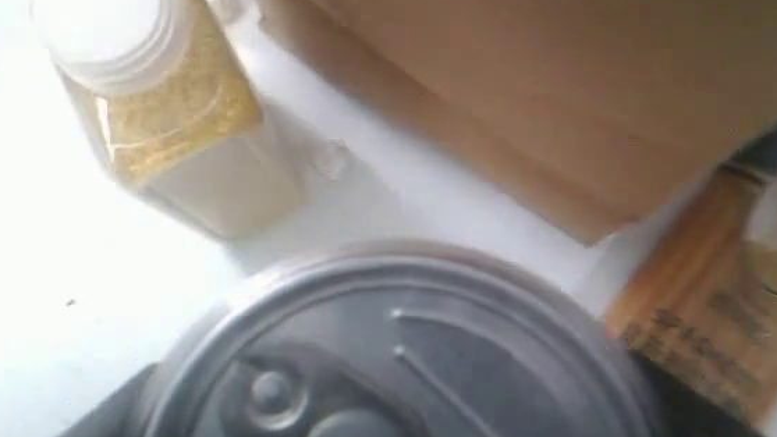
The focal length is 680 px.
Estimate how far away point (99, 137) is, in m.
0.225
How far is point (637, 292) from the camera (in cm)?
32.8
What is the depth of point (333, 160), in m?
0.359
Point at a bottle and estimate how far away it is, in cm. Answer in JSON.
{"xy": [180, 131], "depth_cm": 22.4}
